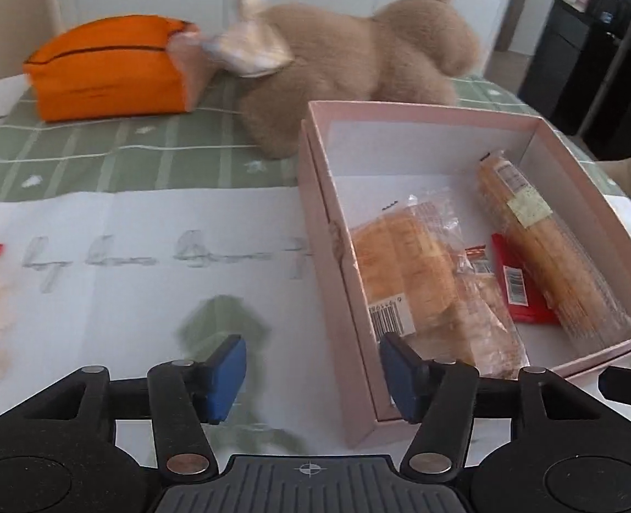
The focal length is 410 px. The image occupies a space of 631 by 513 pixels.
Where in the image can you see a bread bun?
[406, 262]

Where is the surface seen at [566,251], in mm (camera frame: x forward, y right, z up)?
(234, 164, 2)

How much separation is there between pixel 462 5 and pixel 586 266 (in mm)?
1116

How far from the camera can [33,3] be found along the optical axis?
69.0 cm

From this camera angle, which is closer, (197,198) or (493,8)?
(197,198)

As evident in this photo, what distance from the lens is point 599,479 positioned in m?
0.05

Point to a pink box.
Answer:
(334, 235)

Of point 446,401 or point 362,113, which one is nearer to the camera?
point 446,401

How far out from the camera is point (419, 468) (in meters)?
0.06

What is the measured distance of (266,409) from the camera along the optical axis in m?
0.19

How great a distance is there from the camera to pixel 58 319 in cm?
20.5

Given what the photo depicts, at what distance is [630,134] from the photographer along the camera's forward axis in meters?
1.76

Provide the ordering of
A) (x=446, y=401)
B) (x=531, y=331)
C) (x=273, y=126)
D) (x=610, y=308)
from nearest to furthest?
(x=446, y=401), (x=610, y=308), (x=531, y=331), (x=273, y=126)

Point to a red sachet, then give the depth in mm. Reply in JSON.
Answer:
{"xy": [518, 283], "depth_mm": 253}

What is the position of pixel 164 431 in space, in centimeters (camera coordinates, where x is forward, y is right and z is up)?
(6.9, -2.8, -3.3)

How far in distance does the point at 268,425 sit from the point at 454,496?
149mm

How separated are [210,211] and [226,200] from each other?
0.01 meters

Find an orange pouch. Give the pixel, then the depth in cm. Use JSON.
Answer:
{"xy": [109, 66], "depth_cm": 28.1}

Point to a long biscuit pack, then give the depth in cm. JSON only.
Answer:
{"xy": [543, 244], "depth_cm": 24.4}

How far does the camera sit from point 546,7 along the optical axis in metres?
2.21

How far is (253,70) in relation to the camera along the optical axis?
25.7cm

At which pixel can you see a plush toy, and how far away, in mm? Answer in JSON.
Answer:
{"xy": [361, 47], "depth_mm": 288}

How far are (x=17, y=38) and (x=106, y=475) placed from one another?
113.8 centimetres
